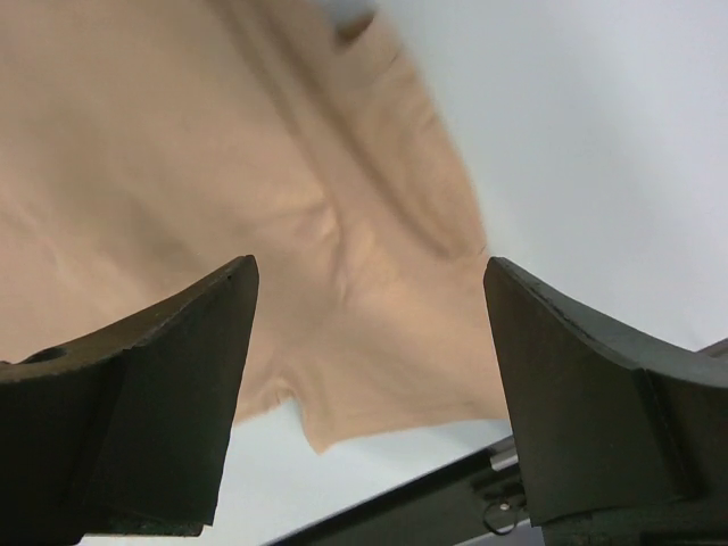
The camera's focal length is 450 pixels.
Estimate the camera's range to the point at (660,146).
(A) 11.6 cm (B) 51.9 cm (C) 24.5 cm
(C)
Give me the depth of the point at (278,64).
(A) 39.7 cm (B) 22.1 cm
(B)
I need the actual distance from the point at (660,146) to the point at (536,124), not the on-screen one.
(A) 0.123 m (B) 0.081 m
(B)
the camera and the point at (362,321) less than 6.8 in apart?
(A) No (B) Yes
(A)
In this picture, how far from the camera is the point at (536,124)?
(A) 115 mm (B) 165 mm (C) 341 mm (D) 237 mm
(D)
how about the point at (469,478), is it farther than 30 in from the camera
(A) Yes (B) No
(B)
